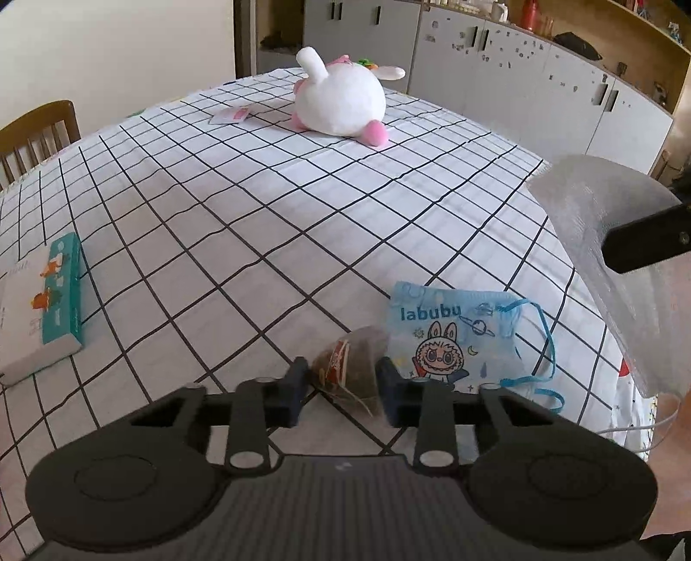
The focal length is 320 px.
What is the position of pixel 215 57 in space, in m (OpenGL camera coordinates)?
(-0.518, 0.936, -0.995)

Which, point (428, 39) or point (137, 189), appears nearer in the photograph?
point (137, 189)

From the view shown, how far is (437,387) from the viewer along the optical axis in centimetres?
9.5

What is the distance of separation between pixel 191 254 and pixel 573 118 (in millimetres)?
1983

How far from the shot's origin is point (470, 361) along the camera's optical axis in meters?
0.172

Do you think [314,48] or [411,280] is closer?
[411,280]

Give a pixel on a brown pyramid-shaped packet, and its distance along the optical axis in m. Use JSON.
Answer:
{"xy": [350, 363], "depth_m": 0.134}

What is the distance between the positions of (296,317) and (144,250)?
137 mm

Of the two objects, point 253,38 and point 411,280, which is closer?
point 411,280

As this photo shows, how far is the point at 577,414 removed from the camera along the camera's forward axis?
157mm

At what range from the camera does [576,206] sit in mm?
104

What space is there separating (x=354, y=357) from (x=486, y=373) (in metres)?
0.084

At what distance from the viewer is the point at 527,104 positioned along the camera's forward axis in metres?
1.415

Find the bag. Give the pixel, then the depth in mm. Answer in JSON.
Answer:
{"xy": [605, 207], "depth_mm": 97}

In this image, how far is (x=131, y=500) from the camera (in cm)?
4.0

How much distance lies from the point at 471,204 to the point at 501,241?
5.2 centimetres

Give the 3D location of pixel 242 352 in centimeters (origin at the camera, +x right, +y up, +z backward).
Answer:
(-5.6, -3.7, -17.3)

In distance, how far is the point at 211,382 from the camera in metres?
0.159

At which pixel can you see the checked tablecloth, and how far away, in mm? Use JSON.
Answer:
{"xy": [259, 207], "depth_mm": 255}

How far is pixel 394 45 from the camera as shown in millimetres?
1678
